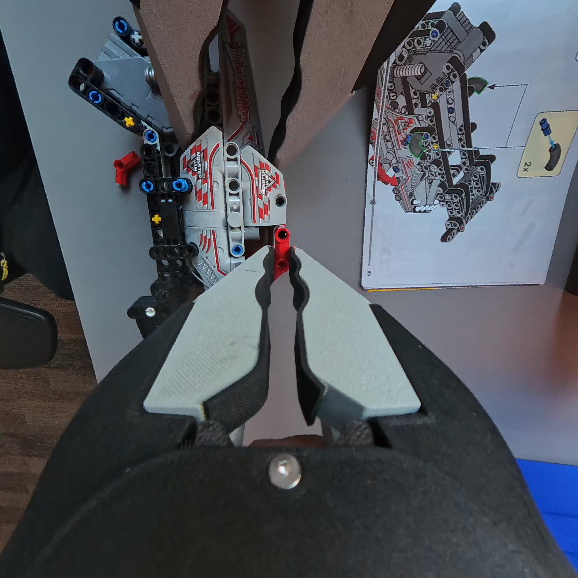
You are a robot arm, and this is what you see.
[request] Give the depth of the small red connector at pixel 281,237 relative to the camera. Give it in cm.
[reply] 14.7 cm or so.
[request] Give the depth of the open instruction booklet at pixel 474,159 relative to the camera. Give it in cm.
[reply] 17.8 cm or so.
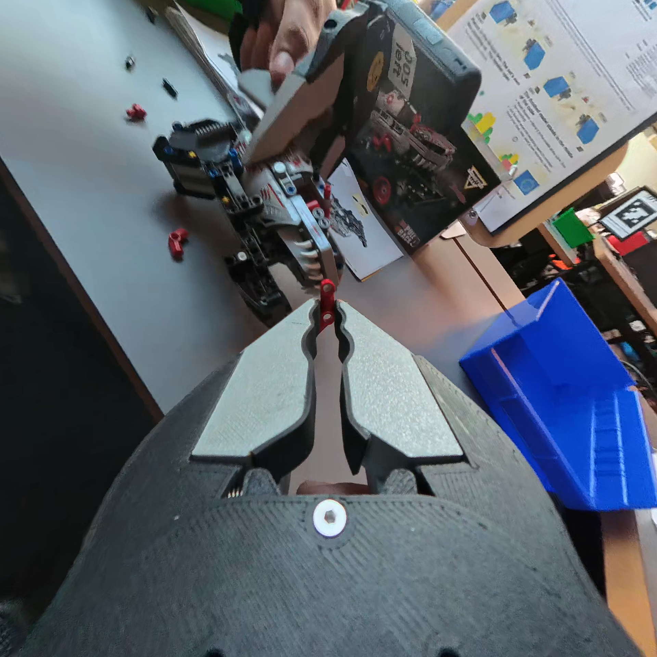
[request] Give the depth of the vehicle at pixel 270,206 relative to the camera. Give it in cm.
[reply] 17.8 cm or so.
[request] Give the depth of the white table at pixel 88,160 relative to the camera. Give it in cm.
[reply] 19.8 cm or so.
